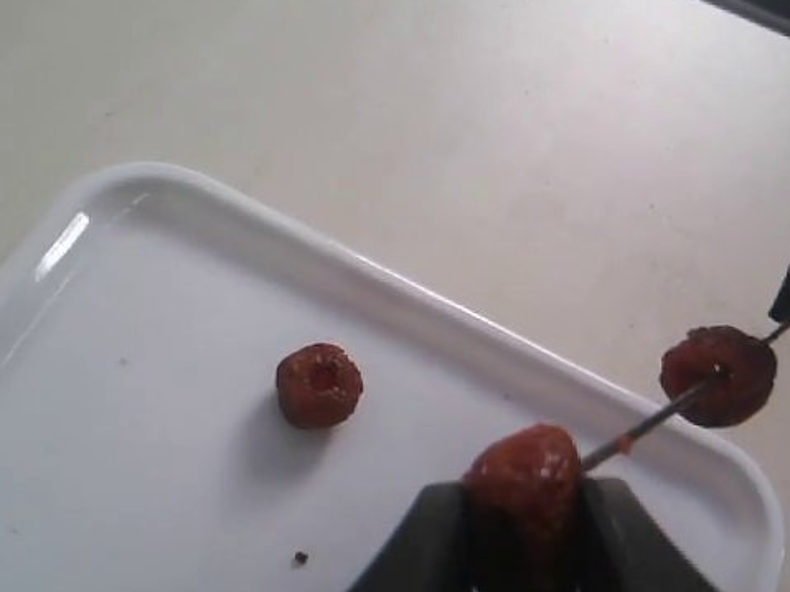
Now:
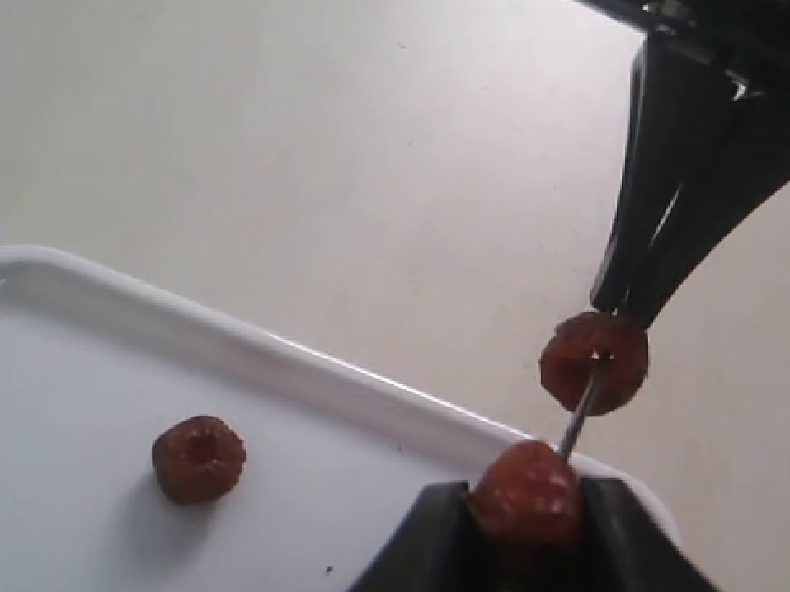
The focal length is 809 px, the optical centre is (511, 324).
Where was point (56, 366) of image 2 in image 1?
[187, 284]
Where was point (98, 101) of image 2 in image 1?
[232, 27]
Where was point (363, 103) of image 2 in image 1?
[485, 48]
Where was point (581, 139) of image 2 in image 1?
[699, 101]
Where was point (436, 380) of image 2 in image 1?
[544, 331]
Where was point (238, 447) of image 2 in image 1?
[357, 378]
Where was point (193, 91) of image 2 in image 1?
[322, 25]
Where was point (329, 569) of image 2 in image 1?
hidden
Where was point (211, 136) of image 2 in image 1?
[338, 70]
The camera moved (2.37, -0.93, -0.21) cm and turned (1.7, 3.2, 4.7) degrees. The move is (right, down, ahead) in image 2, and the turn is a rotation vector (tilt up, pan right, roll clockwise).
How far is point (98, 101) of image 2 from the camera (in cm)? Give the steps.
In image 1: (232, 27)
Lens distortion: small
With the camera's turn undone = (232, 27) rotated by (-1.7, -3.2, -4.7) degrees = (161, 74)
Shift in x = 161 - 98 = 63 px
Pixels from centre = 161 - 511 = -350 px
Depth = (focal length · move right - pixels from centre · move ahead) / shift = (809 · 2.37 - (-350) · (-0.21)) / 63 = (1917.33 - 73.5) / 63 = 1843.83 / 63 = 29.3 cm
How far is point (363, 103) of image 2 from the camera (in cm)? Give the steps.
In image 1: (485, 48)
Lens distortion: small
With the camera's turn undone = (485, 48) rotated by (-1.7, -3.2, -4.7) degrees = (419, 78)
Shift in x = 419 - 363 = 56 px
Pixels from centre = 419 - 511 = -92 px
Depth = (focal length · move right - pixels from centre · move ahead) / shift = (809 · 2.37 - (-92) · (-0.21)) / 56 = (1917.33 - 19.32) / 56 = 1898.01 / 56 = 33.9 cm
